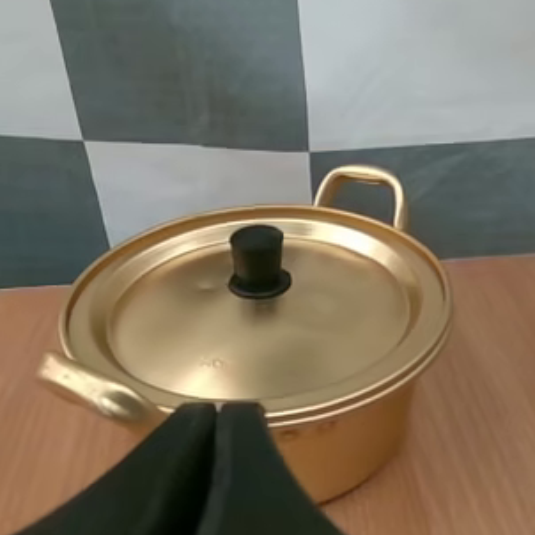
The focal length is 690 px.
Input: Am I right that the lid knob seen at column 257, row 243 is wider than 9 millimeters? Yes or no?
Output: yes
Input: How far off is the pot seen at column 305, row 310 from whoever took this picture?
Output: 297 millimeters
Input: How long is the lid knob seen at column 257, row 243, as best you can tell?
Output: 33 millimeters
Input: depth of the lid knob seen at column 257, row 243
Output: 303 millimeters
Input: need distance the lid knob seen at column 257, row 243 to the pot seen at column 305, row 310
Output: 36 millimeters
